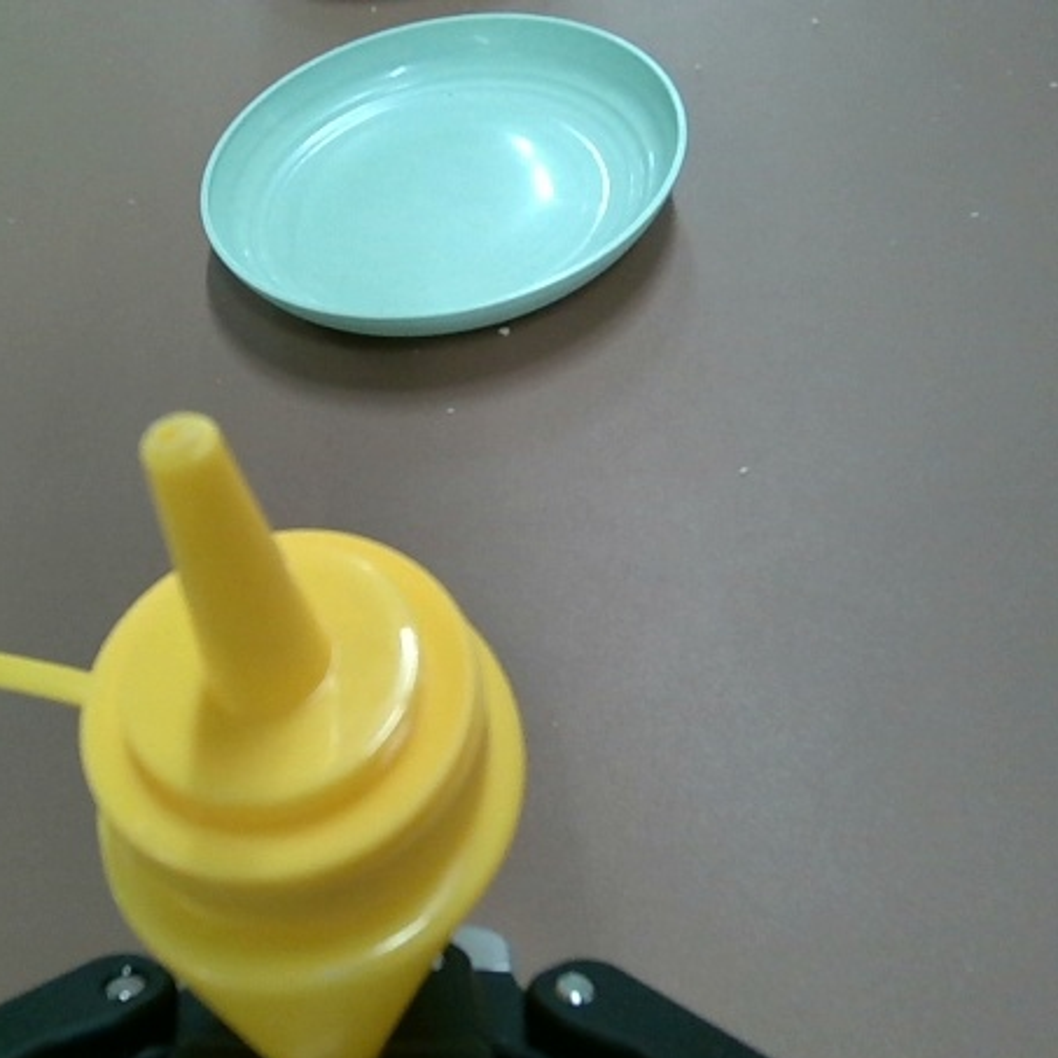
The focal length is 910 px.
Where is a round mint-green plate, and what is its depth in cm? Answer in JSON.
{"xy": [433, 181], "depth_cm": 38.7}
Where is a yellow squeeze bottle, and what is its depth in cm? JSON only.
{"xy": [300, 725], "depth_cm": 8.8}
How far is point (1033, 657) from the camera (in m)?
0.24
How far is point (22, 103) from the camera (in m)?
0.49
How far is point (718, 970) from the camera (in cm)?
21.7
